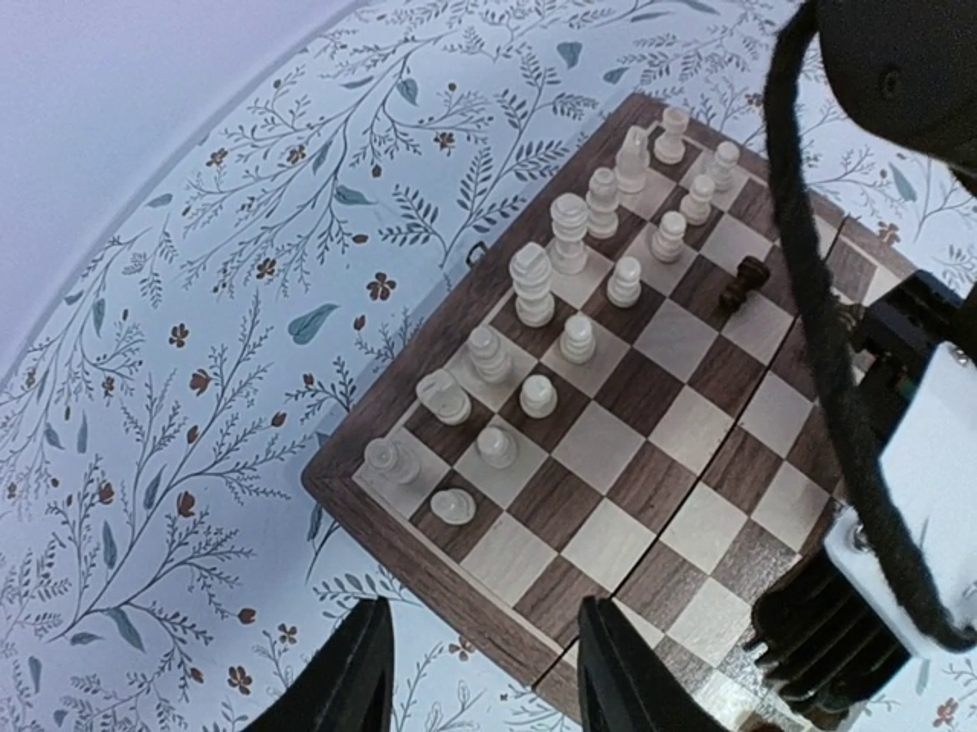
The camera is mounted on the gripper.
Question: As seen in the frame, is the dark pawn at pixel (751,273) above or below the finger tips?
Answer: Above.

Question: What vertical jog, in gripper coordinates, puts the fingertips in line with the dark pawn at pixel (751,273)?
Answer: Up 1.2 inches.

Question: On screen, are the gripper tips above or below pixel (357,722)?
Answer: Above.

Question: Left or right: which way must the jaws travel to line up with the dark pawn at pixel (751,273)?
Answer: Right.

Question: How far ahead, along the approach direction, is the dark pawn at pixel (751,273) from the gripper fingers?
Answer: Around 5.9 inches.

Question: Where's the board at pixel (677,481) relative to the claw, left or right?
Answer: Right.

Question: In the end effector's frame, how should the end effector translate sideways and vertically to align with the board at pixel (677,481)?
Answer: Right 3.2 inches and down 1.9 inches.

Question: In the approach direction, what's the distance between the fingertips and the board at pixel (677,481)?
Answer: Around 4.0 inches.

